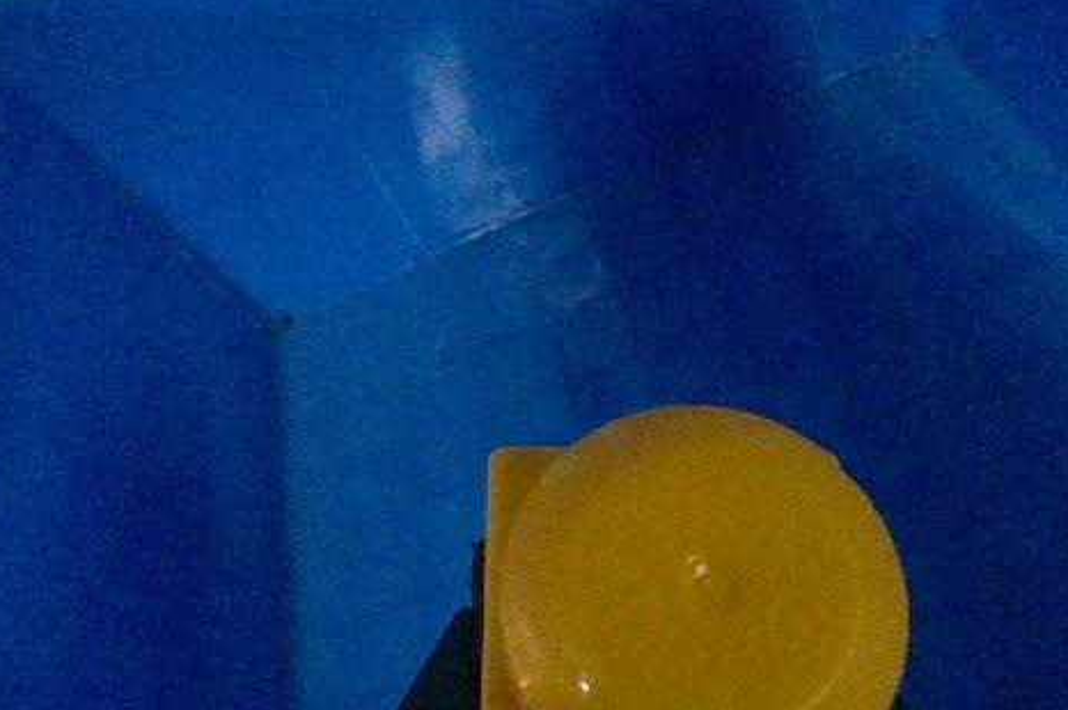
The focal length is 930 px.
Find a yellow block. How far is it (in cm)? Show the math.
Pixel: (679, 672)
Edge pixels: (482, 685), (894, 694)
Apparent span = sqrt((894 - 482)**2 + (694 - 685)**2) = 412 px
Real span ~ 3.1 cm
Depth = focal length * real span / apparent span = 930 * 3.1 / 412 = 7.0 cm
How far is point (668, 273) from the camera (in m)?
0.354
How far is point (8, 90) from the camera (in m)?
0.311
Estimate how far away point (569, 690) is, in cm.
6.6
